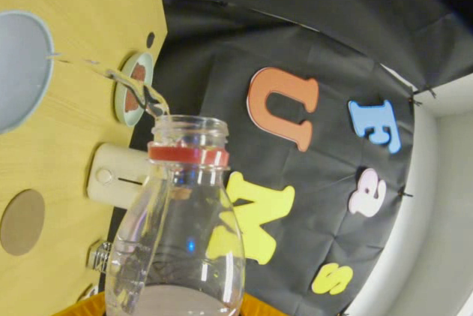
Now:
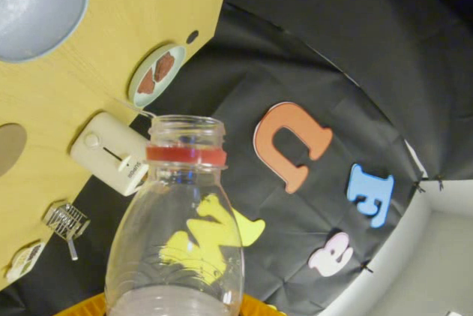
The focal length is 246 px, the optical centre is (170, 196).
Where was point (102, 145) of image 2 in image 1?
[116, 177]
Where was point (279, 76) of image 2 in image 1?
[245, 47]
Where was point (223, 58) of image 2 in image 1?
[188, 49]
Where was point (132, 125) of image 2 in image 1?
[133, 146]
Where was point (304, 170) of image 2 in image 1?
[307, 125]
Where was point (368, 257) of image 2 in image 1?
[401, 182]
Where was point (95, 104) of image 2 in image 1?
[91, 139]
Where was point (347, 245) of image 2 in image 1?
[377, 179]
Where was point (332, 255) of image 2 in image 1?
[368, 194]
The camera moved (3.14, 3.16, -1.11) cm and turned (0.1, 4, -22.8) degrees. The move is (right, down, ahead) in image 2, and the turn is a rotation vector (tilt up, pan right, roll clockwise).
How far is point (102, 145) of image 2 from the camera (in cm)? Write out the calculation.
Match in image 1: (116, 177)
Lens distortion: too large to triangulate
Depth: about 48.1 cm
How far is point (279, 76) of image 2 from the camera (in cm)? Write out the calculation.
Match in image 1: (245, 47)
Lens distortion: too large to triangulate
Depth: about 76.2 cm
